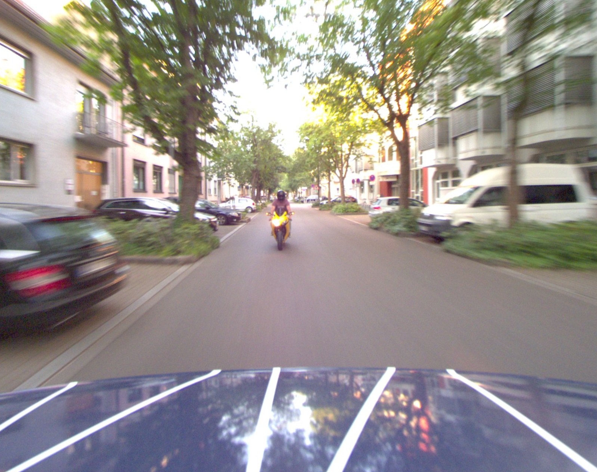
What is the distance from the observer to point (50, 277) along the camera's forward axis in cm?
332

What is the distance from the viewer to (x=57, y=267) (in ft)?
11.4

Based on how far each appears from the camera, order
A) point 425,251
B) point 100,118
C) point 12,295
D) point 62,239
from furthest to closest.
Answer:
1. point 100,118
2. point 425,251
3. point 62,239
4. point 12,295

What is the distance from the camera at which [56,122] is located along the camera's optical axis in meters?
12.2

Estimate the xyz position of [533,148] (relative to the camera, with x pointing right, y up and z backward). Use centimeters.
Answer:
(963, 369, -1442)

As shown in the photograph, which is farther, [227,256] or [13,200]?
[13,200]

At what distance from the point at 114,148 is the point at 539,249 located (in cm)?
1708

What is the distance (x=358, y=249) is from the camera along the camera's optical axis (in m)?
10.4

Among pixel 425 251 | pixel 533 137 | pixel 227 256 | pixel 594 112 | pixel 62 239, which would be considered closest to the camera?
pixel 62 239

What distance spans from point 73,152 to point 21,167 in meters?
1.90

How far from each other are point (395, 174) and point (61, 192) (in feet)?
88.1

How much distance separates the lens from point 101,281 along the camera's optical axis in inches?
159

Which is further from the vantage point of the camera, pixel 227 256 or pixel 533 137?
pixel 533 137

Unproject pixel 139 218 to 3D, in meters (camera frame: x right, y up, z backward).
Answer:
(-5.76, 0.66, -11.83)

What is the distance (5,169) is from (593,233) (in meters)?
19.9

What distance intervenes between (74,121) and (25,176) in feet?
11.3

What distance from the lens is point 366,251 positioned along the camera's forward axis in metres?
10.0

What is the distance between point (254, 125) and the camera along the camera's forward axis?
30.1 meters

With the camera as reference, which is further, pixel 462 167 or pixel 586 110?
pixel 462 167

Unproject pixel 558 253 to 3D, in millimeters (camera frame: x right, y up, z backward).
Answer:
(5212, -299, -7315)

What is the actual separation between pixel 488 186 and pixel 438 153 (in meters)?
12.1

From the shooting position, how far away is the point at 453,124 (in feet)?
63.2

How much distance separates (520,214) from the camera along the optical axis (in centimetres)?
829
